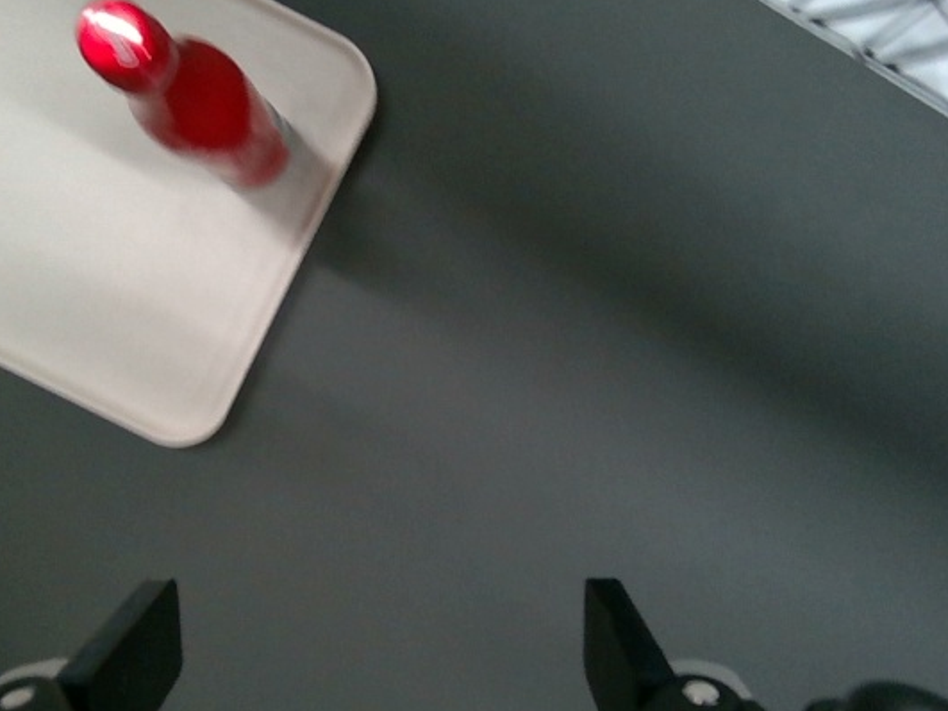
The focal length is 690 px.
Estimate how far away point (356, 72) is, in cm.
41.1
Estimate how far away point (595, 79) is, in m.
0.414
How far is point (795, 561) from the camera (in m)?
0.447
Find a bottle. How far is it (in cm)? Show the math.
Location: (191, 97)
Opposite edges: (144, 128), (220, 52)
Size in the image = √((220 - 144)² + (128 - 52)²) = 107 px
True size ≈ 4.4 cm
Distance from the camera = focal length × true size / size in the image = 690 × 4.4 / 107 = 28.4 cm
